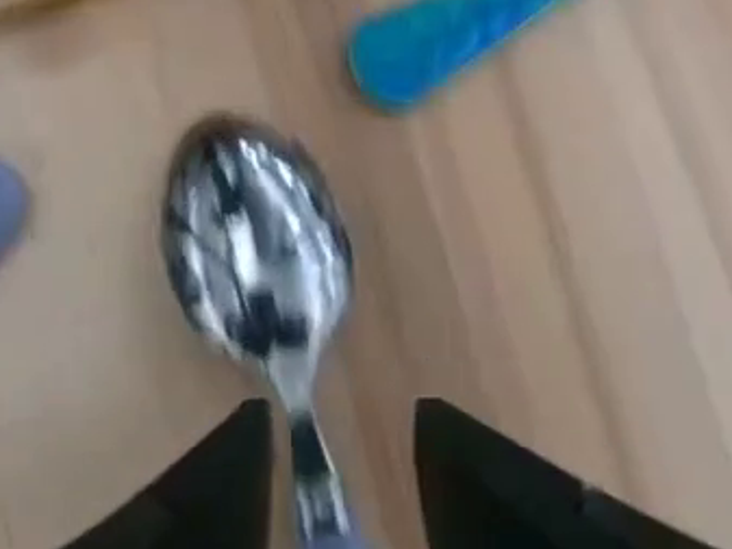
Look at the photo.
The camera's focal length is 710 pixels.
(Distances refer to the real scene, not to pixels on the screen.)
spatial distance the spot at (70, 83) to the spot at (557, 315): 11.2 centimeters
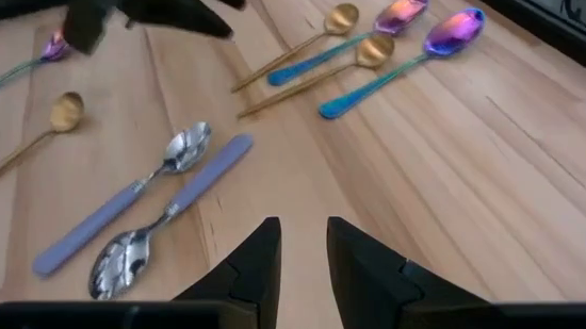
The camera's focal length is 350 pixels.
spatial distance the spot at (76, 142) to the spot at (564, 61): 48.2 centimeters
